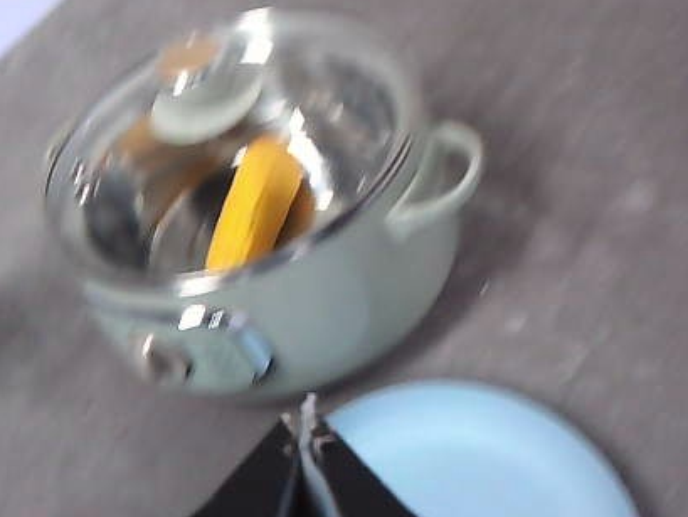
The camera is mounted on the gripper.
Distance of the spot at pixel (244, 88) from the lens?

43.3 centimetres

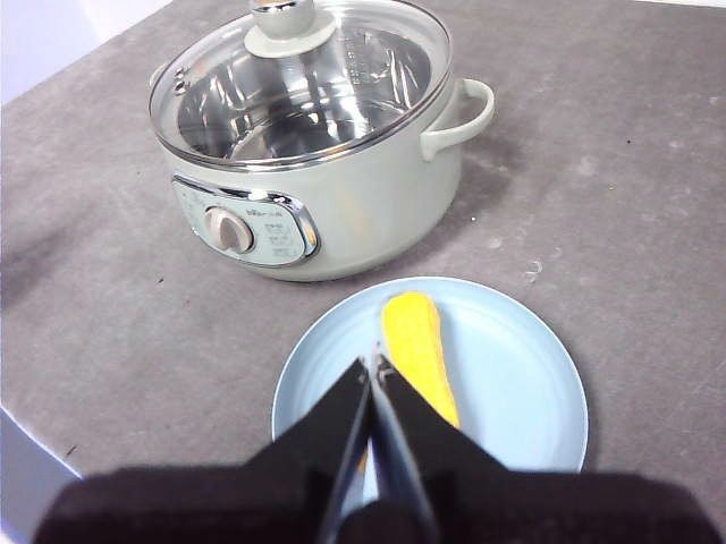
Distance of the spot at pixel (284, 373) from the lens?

36.4 centimetres

